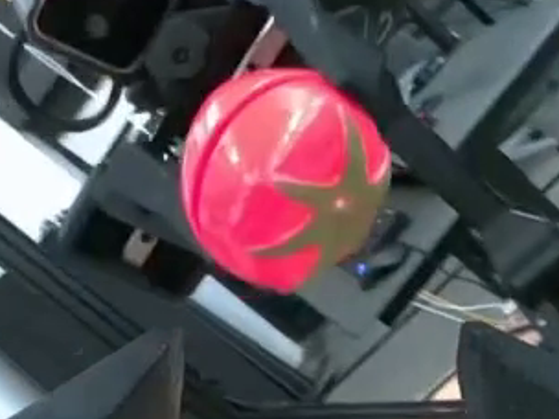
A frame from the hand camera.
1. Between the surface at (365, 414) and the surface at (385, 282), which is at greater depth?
The surface at (385, 282)
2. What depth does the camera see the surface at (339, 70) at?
152mm
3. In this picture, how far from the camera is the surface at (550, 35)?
1081mm
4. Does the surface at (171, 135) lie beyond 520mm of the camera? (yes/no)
No
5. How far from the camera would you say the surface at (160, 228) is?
204mm
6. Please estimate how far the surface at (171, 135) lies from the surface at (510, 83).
980mm
